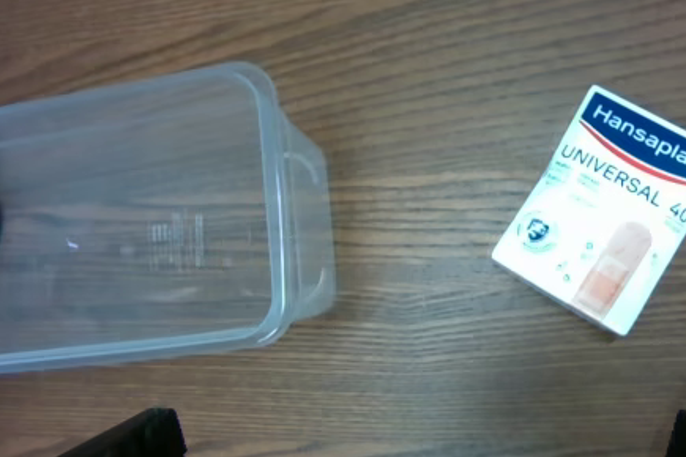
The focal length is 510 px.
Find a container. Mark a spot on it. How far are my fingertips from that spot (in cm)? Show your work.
Where the fingertips would meet: pixel (417, 437), depth ≈ 9.5 cm
Container: pixel (150, 180), depth ≈ 35.6 cm
Forward = object depth − fingertip depth = 35.6 − 9.5 = 26.1 cm
Right of the fingertips ≈ -18.7 cm
Down from the fingertips ≈ -8.4 cm
Distance = √(forward² + right² + down²) = √(26.1² + (-18.7)² + (-8.4)²) = 33.2 cm
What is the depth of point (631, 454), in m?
0.284
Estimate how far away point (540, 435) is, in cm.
29.4
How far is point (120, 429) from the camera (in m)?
0.082
